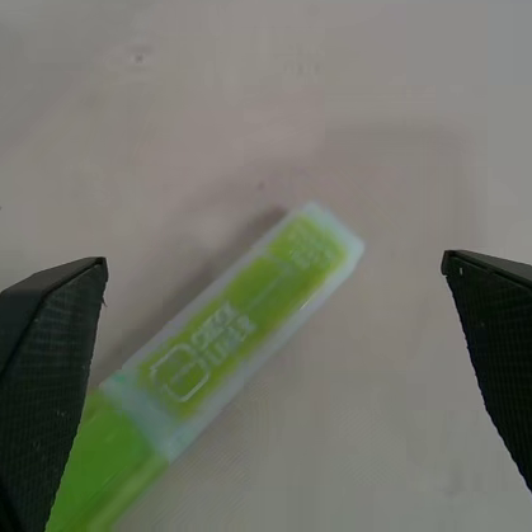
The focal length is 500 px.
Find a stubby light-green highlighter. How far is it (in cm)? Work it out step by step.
Pixel: (230, 340)
Edges: (153, 337), (225, 405)
Apparent span = √((225 - 153)² + (405 - 337)²) = 99 px
Actual span ≈ 2.7 cm
Depth = focal length · actual span / apparent span = 500 · 2.7 / 99 = 13.6 cm
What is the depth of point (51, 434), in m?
0.073
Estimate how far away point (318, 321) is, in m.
0.147
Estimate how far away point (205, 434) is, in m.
0.131
